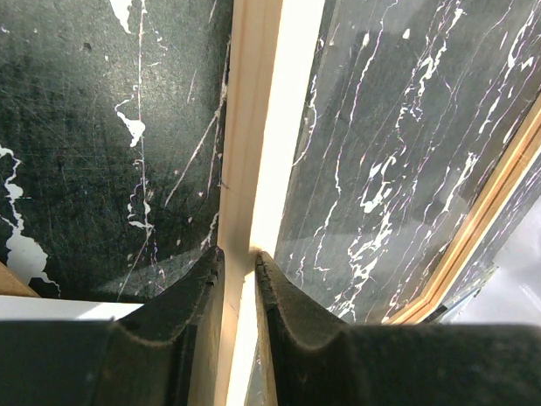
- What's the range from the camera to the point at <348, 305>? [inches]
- ~13 in
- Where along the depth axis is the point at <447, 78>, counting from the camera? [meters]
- ~0.21 m
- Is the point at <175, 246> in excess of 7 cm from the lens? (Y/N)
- Y
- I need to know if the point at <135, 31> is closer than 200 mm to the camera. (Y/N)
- Y
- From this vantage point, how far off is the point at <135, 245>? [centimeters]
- ~13 cm
